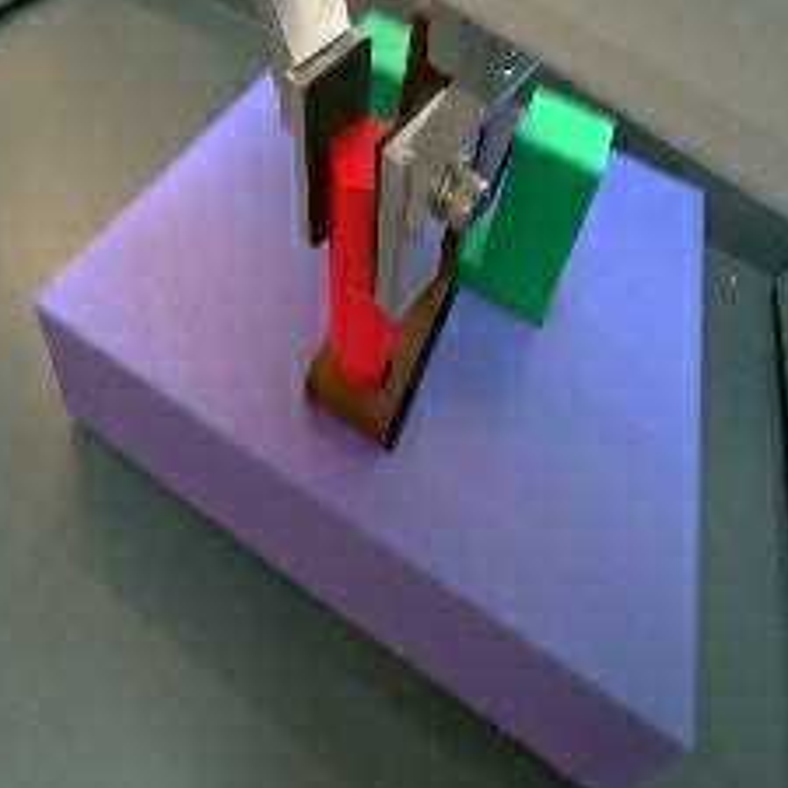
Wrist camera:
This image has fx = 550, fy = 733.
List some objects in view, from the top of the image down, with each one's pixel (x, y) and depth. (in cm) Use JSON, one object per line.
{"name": "green block", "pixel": [390, 40], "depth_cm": 21.2}
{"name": "green block", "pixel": [516, 257], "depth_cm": 21.1}
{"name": "brown wooden piece", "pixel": [379, 415], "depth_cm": 17.6}

